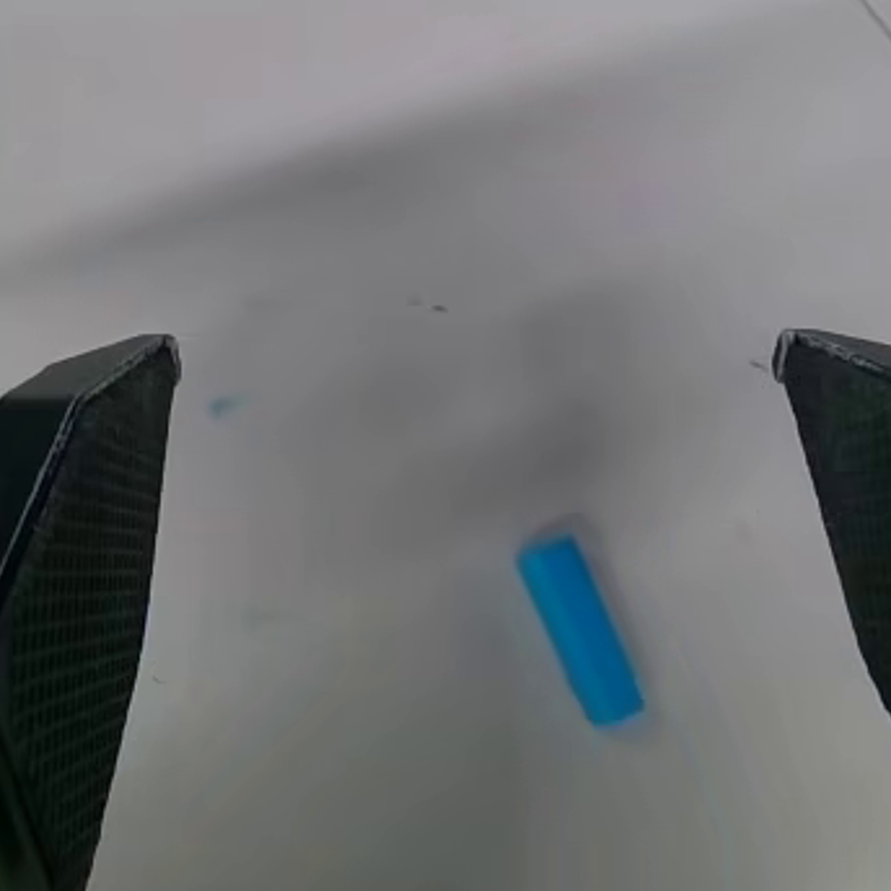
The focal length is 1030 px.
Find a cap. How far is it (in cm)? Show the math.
Location: (578, 630)
Opposite edges: (542, 543), (621, 720)
Span in pixels = √((621 − 542)² + (720 − 543)²) = 194 px
Actual span ≈ 3.0 cm
Distance = focal length × actual span / span in pixels = 1030 × 3.0 / 194 = 15.9 cm
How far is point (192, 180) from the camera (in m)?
0.207
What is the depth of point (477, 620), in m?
0.164
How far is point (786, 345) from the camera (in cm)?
10.1
